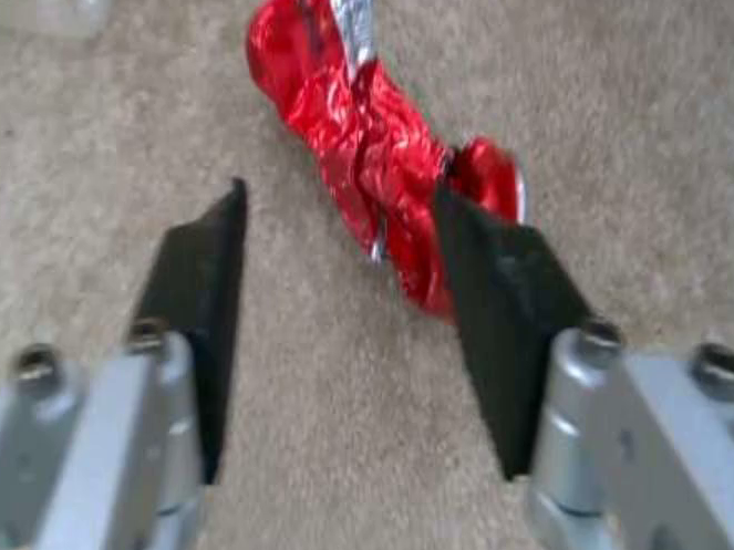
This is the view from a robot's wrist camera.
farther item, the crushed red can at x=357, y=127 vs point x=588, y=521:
the crushed red can at x=357, y=127
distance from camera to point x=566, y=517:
9.4 cm
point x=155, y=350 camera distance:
7.8 cm
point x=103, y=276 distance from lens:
22.3 cm
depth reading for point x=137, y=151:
23.9 cm
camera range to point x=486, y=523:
21.2 cm
